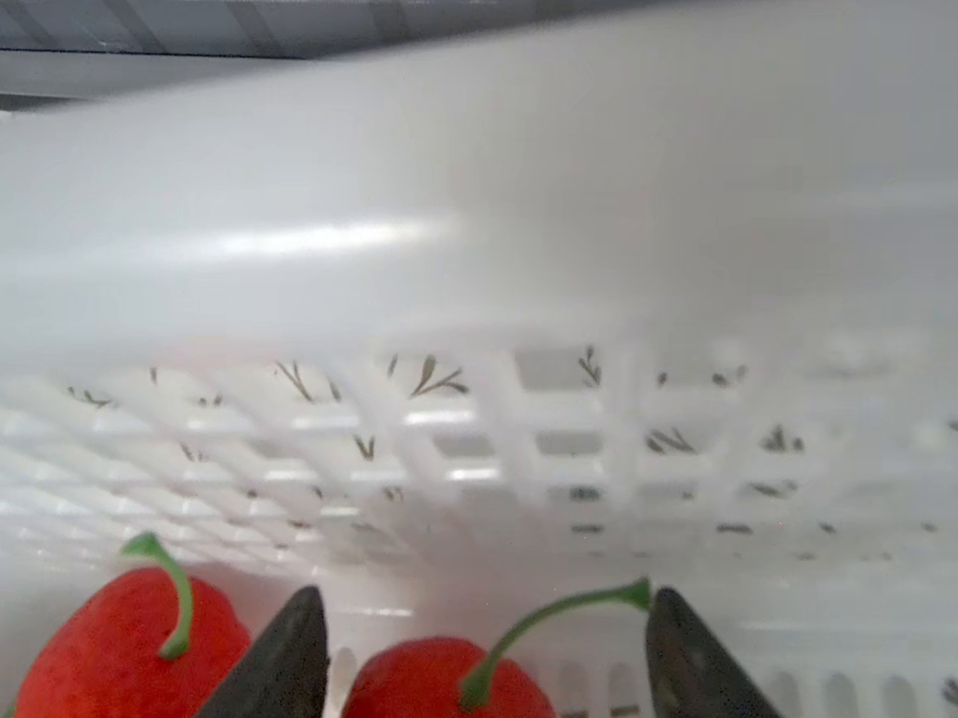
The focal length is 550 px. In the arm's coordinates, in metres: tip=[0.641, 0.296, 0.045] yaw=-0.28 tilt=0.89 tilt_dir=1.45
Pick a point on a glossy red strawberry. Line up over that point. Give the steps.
Glossy red strawberry: pixel (114, 692)
Spot straight below the gripper: (494, 620)
Error right in the picture ≈ -0.062 m
Error up in the picture ≈ -0.010 m
Picture right, in the arm's axes = (cos(yaw), sin(yaw)) = (cos(-0.28), sin(-0.28)) = (0.961, -0.276)
Picture up, in the arm's axes = (-sin(yaw), cos(yaw)) = (0.276, 0.961)
Move = error right · picture right + error up · picture up = -0.062 · (0.961, -0.276) + (-0.010) · (0.276, 0.961) = (-0.062, 0.008) m
Target = tip + move = (0.641, 0.296) + (-0.062, 0.008) = (0.579, 0.304) m
Distance to move = √((-0.062)² + 0.008²) = 0.063 m
Lined up before moving (within 0.02 m)? 0.063 ≥ 0.02, so no
